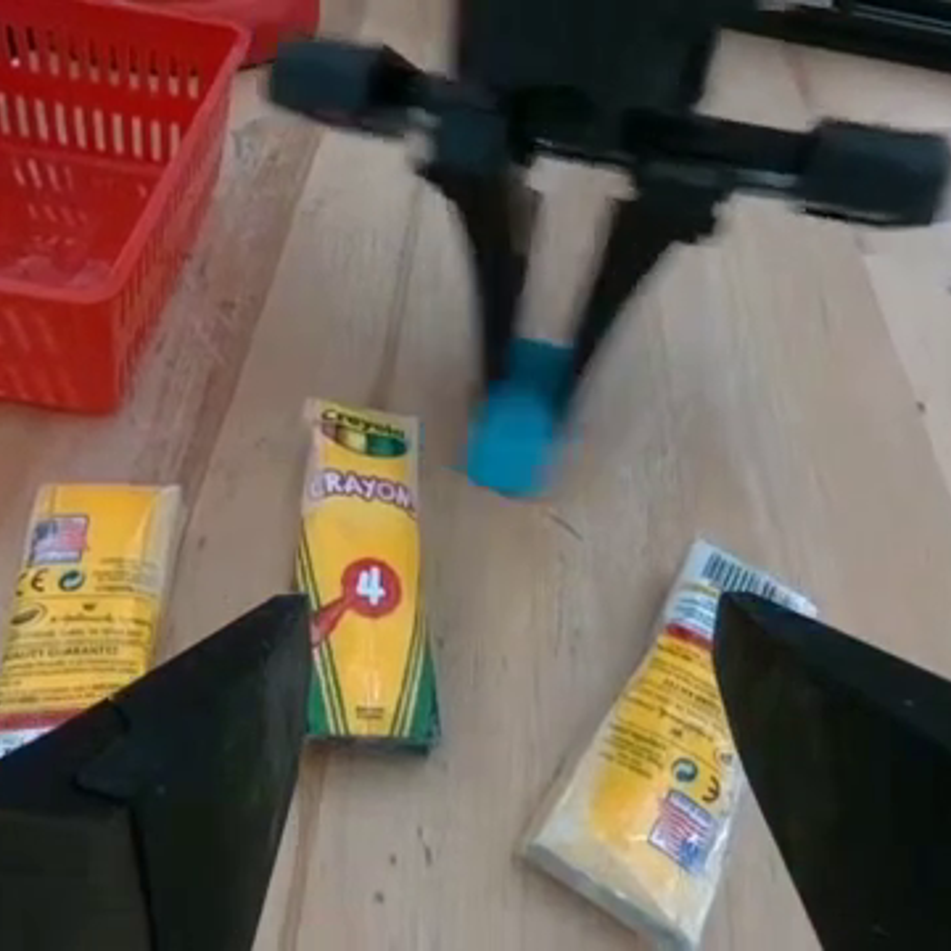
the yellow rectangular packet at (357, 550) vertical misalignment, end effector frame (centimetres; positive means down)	3.2
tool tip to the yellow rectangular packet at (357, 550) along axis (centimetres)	9.2
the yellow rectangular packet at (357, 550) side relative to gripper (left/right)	left
